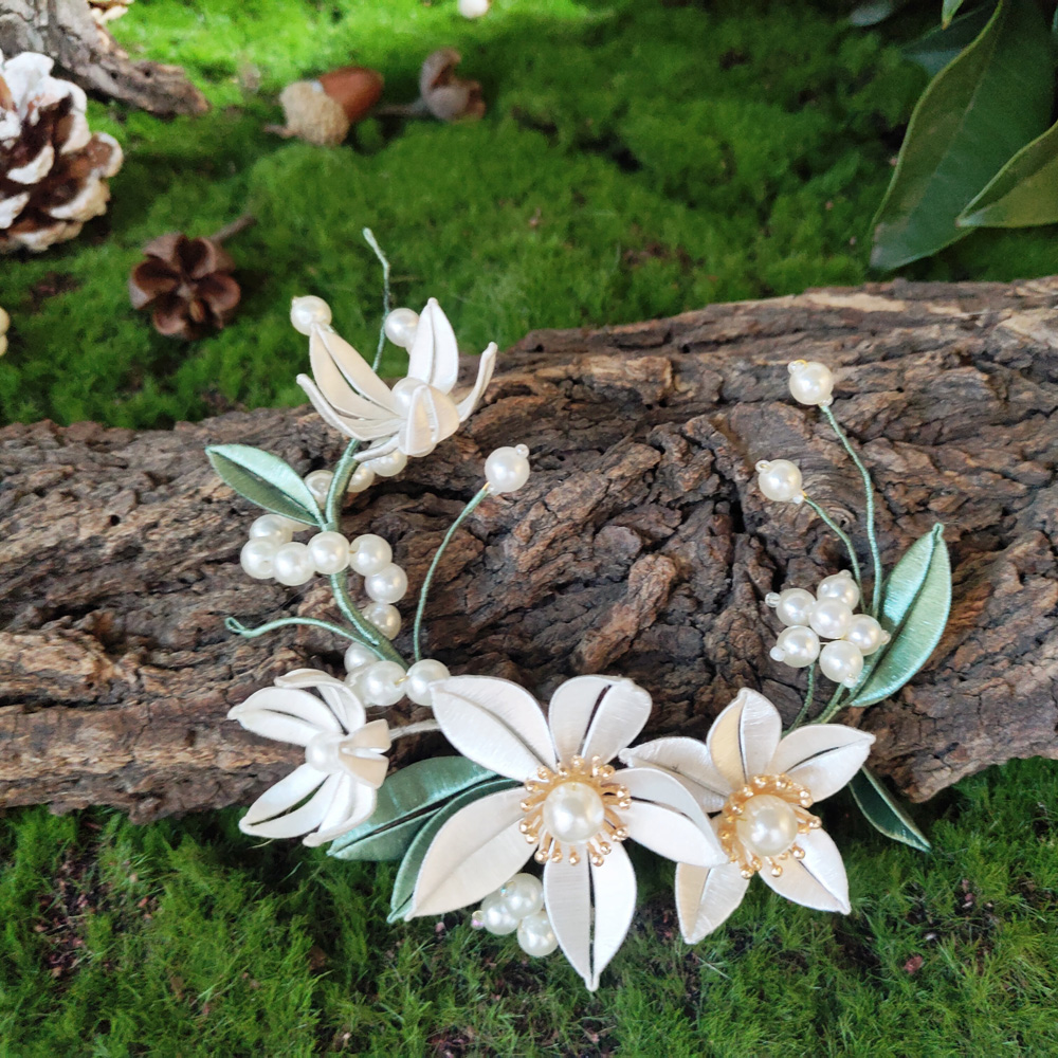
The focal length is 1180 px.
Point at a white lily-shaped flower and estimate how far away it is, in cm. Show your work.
Location: (559, 809)
Opposite edges: (482, 676), (625, 933)
Span in the image = √((625 − 482)² + (933 − 676)²) = 294 px
Actual span ≈ 4.8 cm
Distance from the camera = focal length × actual span / span in the image = 1180 × 4.8 / 294 = 19.3 cm
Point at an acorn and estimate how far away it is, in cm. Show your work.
Location: (328, 105)
Opposite edges: (269, 131), (382, 78)
Span in the image = √((382 − 269)² + (131 − 78)²) = 125 px
Actual span ≈ 3.3 cm
Distance from the camera = focal length × actual span / span in the image = 1180 × 3.3 / 125 = 31.2 cm
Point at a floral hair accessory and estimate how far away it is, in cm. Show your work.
Location: (579, 749)
Opposite edges: (240, 559), (923, 850)
Span in the image = √((923 − 240)² + (850 − 559)²) = 742 px
Actual span ≈ 12.5 cm
Distance from the camera = focal length × actual span / span in the image = 1180 × 12.5 / 742 = 19.9 cm
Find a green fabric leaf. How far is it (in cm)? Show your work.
Location: (909, 618)
Opposite edges: (869, 705), (943, 527)
Span in the image = √((943 − 869)² + (705 − 527)²) = 193 px
Actual span ≈ 3.3 cm
Distance from the camera = focal length × actual span / span in the image = 1180 × 3.3 / 193 = 20.2 cm
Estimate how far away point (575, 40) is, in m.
0.34
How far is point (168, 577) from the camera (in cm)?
21.8
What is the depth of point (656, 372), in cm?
23.3
